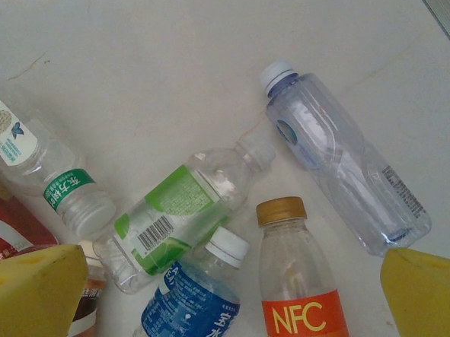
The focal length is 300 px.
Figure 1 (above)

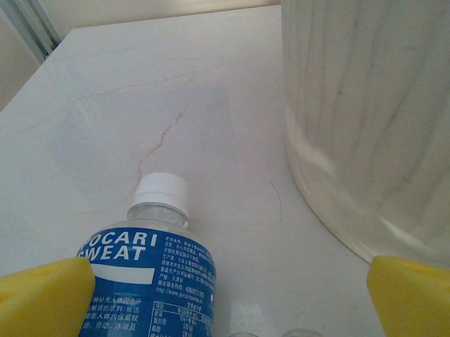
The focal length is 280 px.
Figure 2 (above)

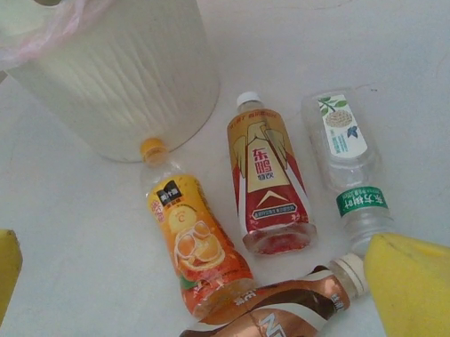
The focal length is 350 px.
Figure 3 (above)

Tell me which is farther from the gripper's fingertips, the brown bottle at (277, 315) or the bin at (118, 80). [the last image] The bin
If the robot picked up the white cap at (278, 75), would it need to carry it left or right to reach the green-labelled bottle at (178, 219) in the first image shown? Left
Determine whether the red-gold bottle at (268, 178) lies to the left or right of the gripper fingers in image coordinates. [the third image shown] Right
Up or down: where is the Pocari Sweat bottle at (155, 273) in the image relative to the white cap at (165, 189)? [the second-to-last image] Down
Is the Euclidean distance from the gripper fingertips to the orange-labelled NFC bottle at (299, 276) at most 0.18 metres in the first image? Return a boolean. True
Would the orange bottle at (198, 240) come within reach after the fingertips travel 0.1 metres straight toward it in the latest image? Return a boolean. False
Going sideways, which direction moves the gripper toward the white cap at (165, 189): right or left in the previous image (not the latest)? Left
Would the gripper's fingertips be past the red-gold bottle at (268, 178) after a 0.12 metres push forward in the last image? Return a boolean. False
